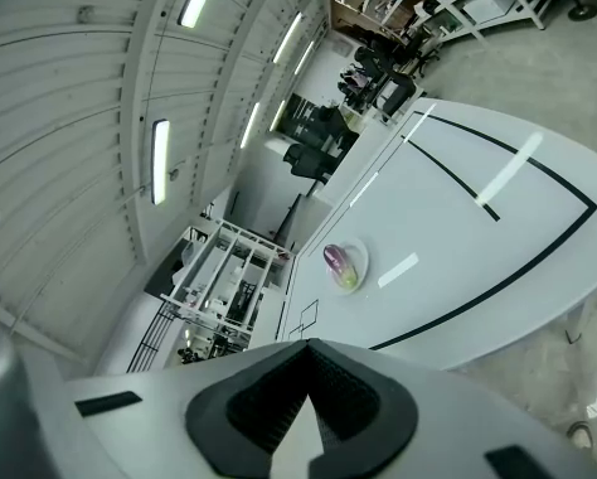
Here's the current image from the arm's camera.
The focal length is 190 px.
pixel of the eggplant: (339, 261)
